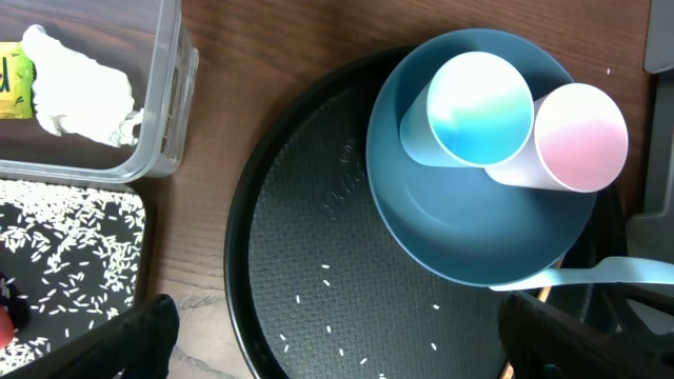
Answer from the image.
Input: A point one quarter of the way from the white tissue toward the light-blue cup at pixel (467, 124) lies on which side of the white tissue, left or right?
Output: right
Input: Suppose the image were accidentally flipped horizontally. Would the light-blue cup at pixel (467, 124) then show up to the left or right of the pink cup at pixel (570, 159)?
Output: right
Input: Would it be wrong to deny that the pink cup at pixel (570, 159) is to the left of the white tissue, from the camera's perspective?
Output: no
